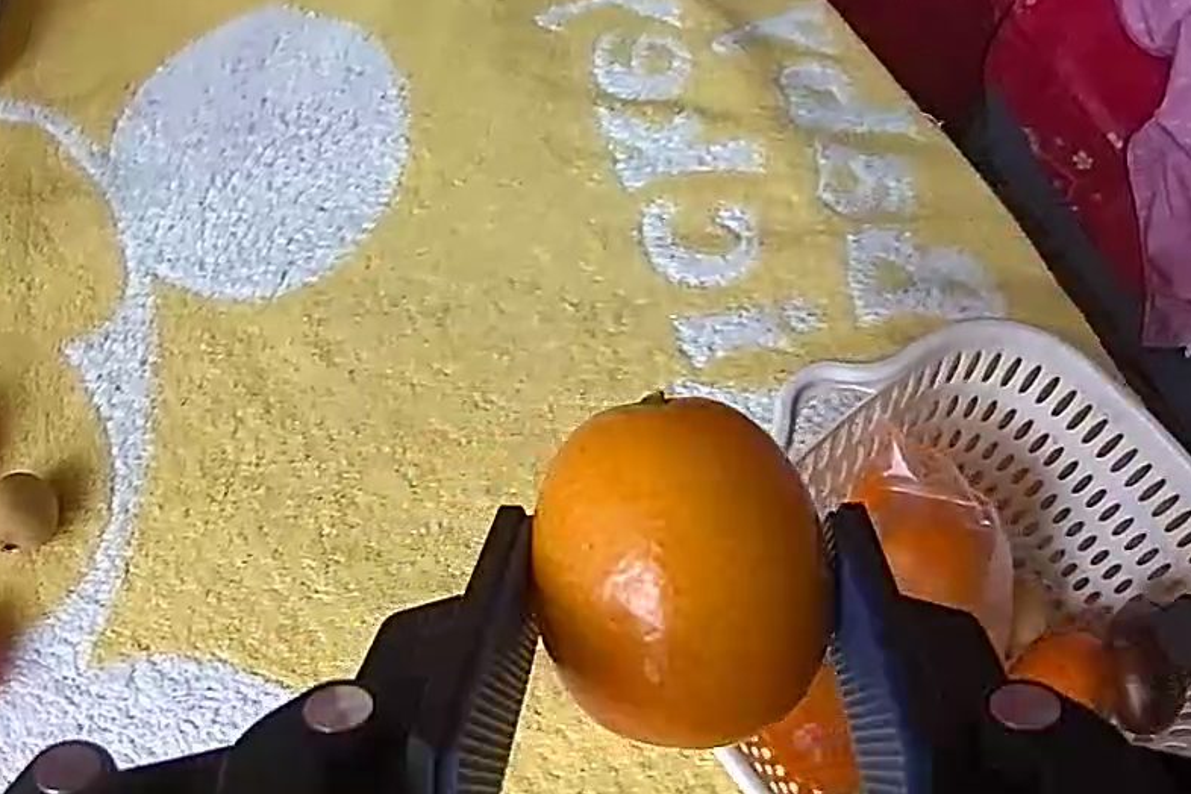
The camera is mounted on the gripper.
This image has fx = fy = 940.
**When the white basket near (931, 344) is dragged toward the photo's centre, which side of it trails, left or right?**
Right.

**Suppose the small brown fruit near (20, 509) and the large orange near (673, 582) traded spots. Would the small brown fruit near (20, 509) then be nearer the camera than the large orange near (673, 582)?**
Yes.

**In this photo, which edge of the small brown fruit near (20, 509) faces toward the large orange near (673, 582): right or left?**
Right.

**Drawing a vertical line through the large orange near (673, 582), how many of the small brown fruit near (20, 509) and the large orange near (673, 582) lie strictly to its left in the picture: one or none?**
One.

